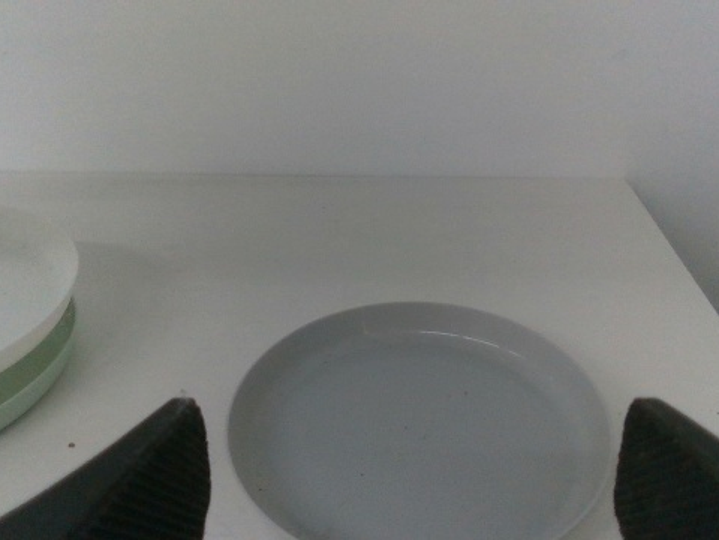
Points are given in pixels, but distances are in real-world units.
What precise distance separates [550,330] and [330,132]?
28.8cm

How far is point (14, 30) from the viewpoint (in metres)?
0.582

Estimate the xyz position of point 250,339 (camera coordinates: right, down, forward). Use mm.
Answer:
(-67, 43, 419)

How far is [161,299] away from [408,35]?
0.295 metres

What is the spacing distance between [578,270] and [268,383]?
251mm

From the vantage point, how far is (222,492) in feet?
1.051

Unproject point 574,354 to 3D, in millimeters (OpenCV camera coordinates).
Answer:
(131, 51, 410)

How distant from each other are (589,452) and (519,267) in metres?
0.192

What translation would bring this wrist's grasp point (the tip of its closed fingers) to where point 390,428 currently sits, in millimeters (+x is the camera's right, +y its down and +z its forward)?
(6, 50, 231)

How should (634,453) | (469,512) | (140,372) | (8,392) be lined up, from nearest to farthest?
(634,453)
(469,512)
(8,392)
(140,372)

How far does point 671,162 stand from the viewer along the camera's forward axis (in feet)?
2.001

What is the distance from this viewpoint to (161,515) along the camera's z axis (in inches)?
3.83

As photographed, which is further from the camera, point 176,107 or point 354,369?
point 176,107

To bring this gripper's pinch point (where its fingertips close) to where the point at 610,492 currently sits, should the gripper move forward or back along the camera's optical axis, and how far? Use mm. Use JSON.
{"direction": "forward", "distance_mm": 192}

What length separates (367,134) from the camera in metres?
0.614

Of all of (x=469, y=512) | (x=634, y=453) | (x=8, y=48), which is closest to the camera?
(x=634, y=453)

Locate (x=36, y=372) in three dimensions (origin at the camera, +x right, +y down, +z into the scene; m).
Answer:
(-0.172, 0.055, 0.368)

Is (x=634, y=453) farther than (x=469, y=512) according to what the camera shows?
No

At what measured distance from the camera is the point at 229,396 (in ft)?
1.235

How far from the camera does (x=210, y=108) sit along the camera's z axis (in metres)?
0.610

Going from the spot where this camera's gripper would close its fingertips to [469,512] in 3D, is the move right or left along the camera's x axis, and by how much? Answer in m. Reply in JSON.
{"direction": "right", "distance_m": 0.040}

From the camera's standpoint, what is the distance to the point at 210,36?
57.4cm

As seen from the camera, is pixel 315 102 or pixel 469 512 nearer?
pixel 469 512

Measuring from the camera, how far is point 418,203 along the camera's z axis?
23.09 inches

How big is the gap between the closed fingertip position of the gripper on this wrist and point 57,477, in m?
0.266

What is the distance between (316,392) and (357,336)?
0.049 metres

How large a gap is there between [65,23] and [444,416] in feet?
1.512
